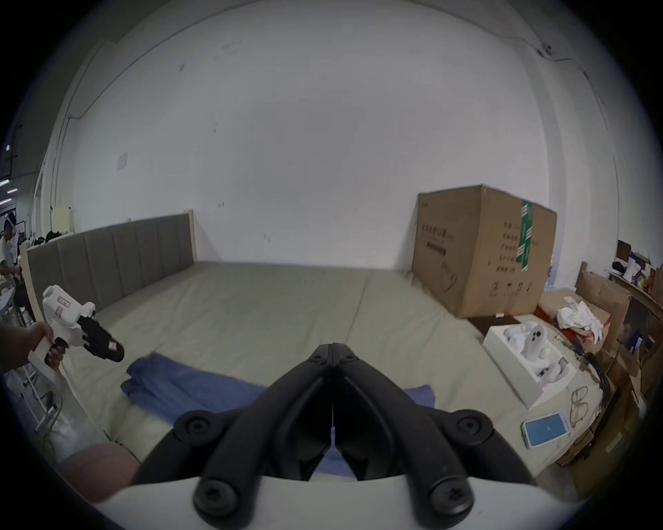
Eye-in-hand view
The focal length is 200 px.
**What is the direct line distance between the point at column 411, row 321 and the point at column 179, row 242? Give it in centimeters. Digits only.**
137.6

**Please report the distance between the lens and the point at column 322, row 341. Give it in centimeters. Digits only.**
51.4

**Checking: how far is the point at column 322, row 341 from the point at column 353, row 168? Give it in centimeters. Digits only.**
96.3

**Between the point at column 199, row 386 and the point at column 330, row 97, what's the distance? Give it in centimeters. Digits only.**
147.5

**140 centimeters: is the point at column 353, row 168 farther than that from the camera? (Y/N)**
N

